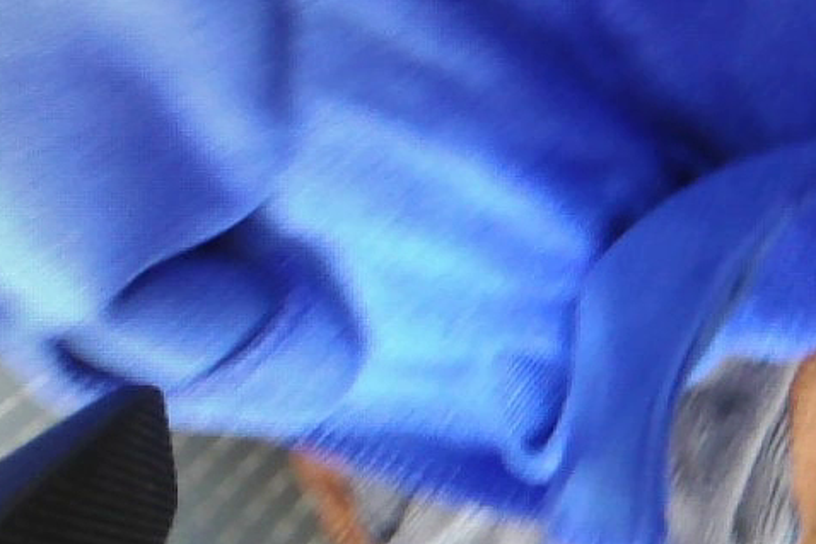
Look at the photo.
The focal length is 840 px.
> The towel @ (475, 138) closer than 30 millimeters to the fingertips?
no
